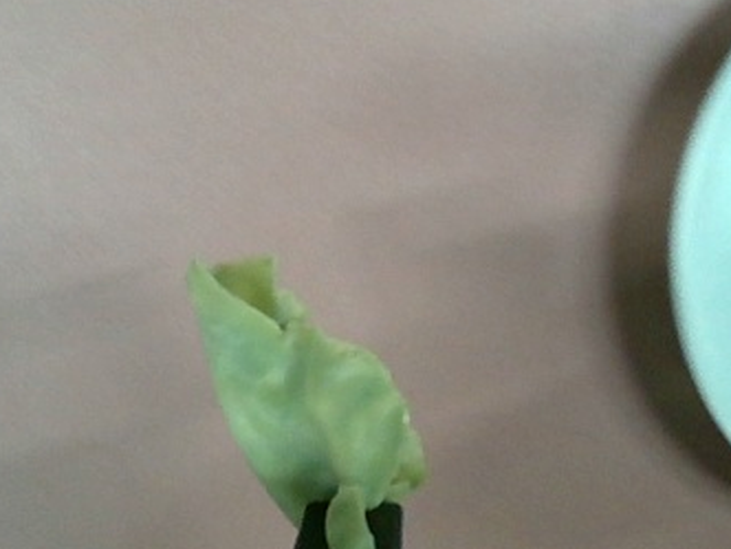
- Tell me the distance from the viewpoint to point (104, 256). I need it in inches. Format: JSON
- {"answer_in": 10.1}
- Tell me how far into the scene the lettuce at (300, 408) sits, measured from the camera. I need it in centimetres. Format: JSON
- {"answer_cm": 14.5}
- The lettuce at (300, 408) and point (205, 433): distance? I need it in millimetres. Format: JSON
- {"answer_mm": 133}
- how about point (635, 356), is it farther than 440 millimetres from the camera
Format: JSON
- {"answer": false}
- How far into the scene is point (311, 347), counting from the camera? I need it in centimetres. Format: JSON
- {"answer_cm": 14.8}
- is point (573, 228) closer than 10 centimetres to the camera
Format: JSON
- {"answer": false}
